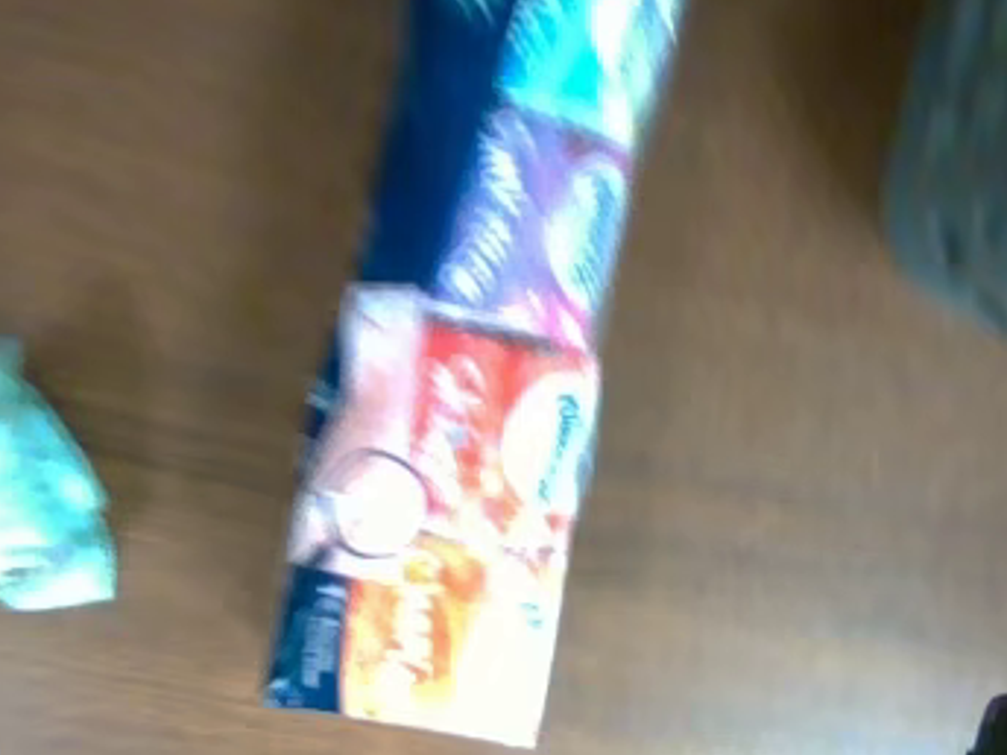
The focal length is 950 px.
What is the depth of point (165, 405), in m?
0.286
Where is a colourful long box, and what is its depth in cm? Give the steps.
Position in the image: (455, 399)
Edge pixels: (357, 271), (598, 320)
Size in pixels = sqrt((598 - 357)^2 + (320 - 271)^2) = 246 px
Actual size ≈ 6.3 cm
Depth = focal length * actual size / size in pixels = 950 * 6.3 / 246 = 24.3 cm
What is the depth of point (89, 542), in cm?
27.1
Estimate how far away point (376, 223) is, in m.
0.245
